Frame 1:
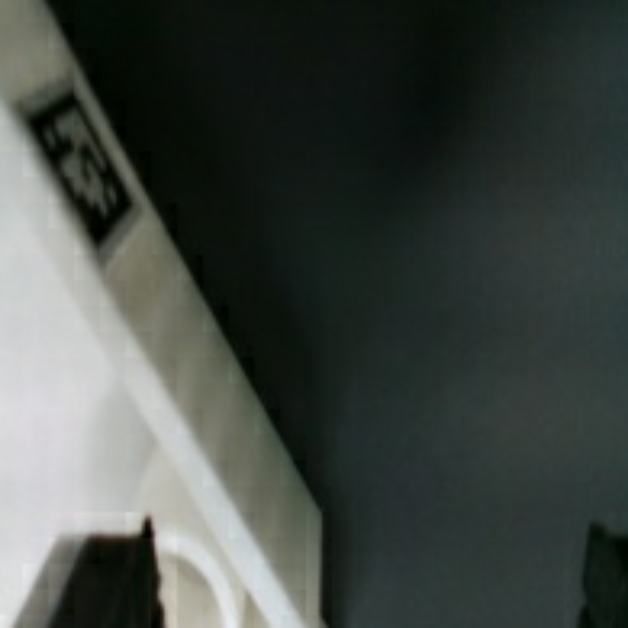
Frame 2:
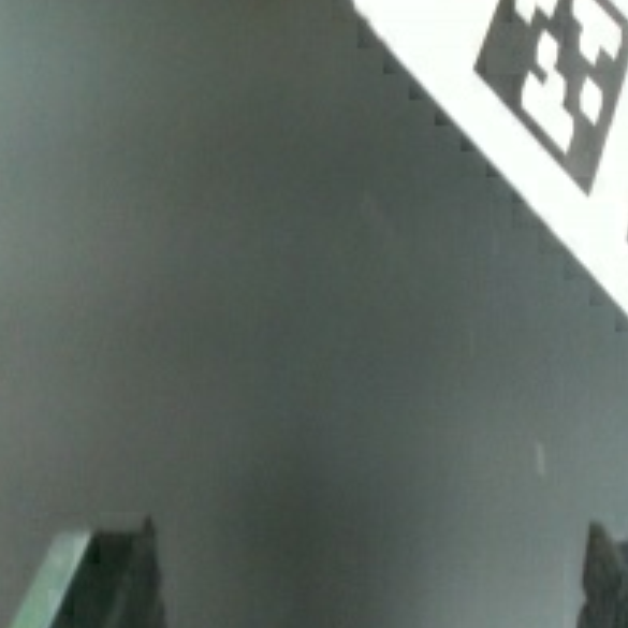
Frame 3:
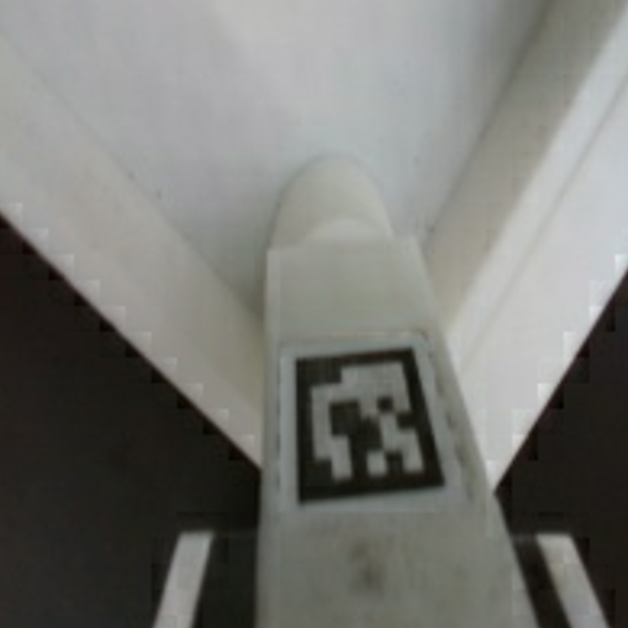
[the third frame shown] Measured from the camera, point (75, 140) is 0.117 m away.
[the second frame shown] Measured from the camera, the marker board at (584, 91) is 0.183 m away.
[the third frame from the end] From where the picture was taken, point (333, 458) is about 0.153 m away.
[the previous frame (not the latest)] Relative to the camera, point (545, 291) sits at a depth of 0.171 m.
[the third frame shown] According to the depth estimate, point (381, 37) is 0.121 m from the camera.
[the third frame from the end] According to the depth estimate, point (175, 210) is 0.139 m from the camera.
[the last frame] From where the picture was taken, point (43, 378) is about 0.141 m away.
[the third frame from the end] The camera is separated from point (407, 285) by 0.141 m.
